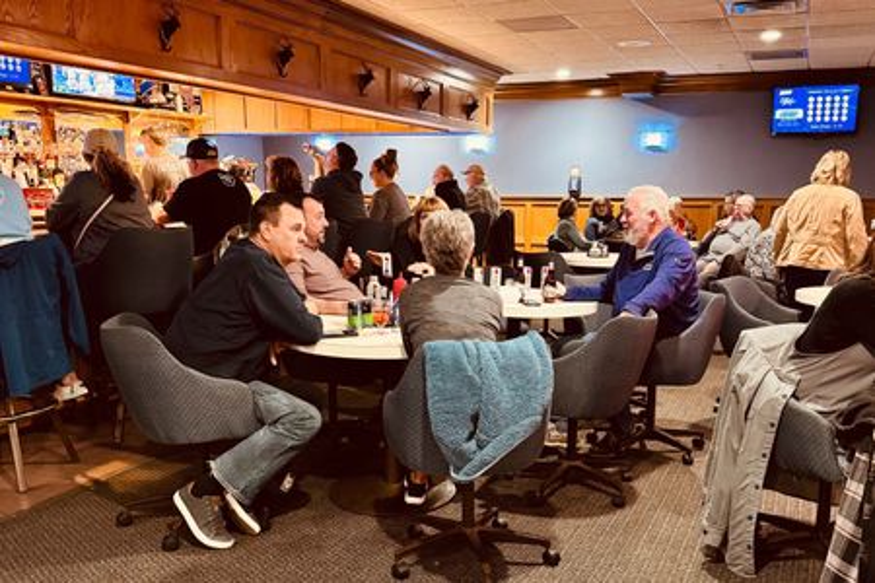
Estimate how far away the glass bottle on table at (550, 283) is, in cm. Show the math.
Edge pixels: (548, 262), (553, 301)
Real span ≈ 20.7 cm
Span in the image = sqrt((553 - 548)^2 + (301 - 262)^2) = 39 px
Focal length ≈ 740 px
Distance from the camera = focal length * real span / span in the image = 740 * 20.7 / 39 = 392.8 cm
